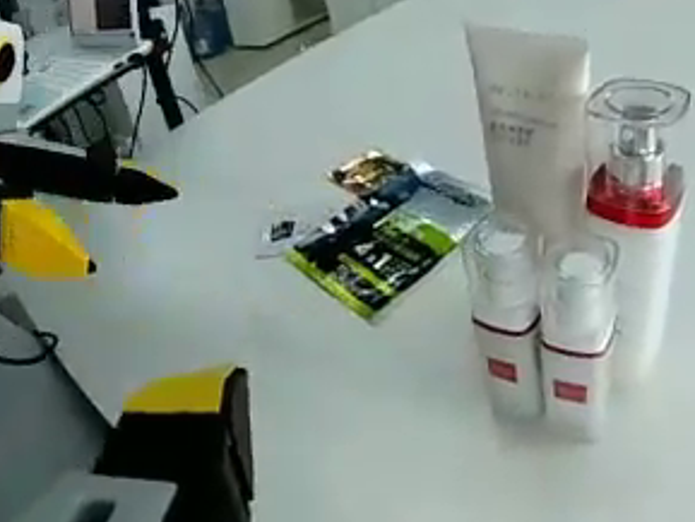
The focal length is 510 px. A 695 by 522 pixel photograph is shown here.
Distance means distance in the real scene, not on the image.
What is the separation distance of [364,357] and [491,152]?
16.0 centimetres

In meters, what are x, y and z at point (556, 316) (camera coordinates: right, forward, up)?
(0.077, 0.180, -0.023)

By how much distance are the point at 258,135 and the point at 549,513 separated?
543 mm

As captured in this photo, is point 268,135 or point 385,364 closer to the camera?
point 385,364

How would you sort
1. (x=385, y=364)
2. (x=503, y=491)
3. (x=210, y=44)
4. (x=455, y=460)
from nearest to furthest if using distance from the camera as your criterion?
(x=503, y=491)
(x=455, y=460)
(x=385, y=364)
(x=210, y=44)

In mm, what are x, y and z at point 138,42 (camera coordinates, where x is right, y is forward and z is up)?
(-324, 647, 286)

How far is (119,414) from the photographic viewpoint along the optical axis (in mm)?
335

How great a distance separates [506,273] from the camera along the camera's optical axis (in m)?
0.19

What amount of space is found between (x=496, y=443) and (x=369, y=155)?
0.34 m

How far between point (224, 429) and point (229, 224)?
0.41 metres

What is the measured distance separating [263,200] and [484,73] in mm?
333

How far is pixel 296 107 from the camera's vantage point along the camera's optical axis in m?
0.67

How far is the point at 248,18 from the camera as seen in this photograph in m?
3.59

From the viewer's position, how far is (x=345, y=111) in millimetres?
619

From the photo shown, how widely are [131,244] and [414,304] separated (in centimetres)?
32.4

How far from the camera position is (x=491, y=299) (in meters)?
0.20

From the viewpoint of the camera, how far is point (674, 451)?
0.674 feet

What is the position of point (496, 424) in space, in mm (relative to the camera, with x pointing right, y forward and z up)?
(74, 257, -91)

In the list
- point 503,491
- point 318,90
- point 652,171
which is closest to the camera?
point 652,171

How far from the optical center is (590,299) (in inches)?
6.60

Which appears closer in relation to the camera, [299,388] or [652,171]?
[652,171]

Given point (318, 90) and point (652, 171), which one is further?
point (318, 90)

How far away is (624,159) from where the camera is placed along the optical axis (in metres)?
0.17
